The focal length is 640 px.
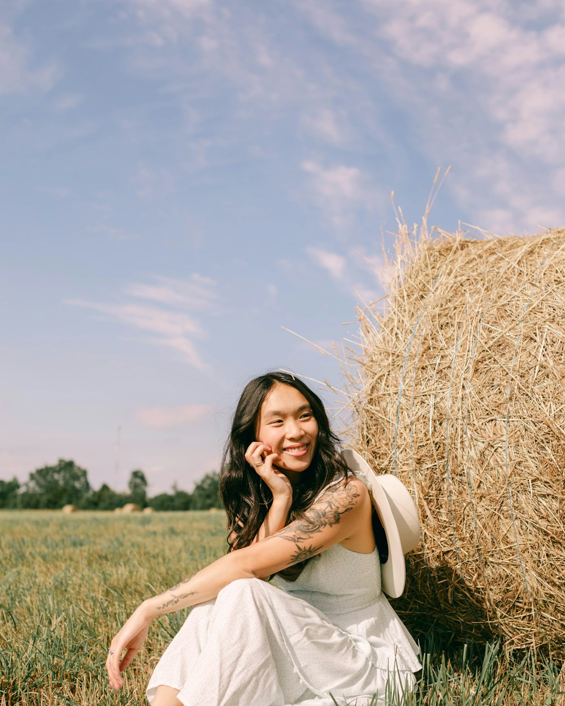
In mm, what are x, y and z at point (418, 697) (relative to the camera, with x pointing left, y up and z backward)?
(-612, -1546, -2873)

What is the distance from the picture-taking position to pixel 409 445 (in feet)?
11.5

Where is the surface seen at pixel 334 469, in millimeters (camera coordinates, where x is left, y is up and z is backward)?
(-259, -584, -3203)

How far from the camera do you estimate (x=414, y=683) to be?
2793mm

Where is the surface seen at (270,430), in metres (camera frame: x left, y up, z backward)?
(0.06, -0.39, -3.24)

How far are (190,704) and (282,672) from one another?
1.31 ft

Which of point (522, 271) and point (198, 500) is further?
point (198, 500)

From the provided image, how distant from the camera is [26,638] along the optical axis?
362 cm

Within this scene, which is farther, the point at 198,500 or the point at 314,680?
the point at 198,500

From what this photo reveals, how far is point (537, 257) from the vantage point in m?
3.67

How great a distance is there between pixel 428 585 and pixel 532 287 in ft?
5.72

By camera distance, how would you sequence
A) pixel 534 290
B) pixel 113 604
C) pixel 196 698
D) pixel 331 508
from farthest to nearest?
pixel 113 604, pixel 534 290, pixel 331 508, pixel 196 698

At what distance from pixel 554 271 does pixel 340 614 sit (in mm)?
2113

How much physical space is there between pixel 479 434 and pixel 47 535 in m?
8.70

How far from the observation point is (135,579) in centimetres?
513

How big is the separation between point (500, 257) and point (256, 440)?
1.85 metres

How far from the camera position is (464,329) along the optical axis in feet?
11.5

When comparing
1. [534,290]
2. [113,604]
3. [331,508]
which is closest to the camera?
[331,508]

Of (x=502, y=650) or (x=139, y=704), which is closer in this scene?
(x=139, y=704)

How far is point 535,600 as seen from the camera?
327 centimetres

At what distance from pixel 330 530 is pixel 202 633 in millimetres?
687

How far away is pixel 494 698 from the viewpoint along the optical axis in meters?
2.97

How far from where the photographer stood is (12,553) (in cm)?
722
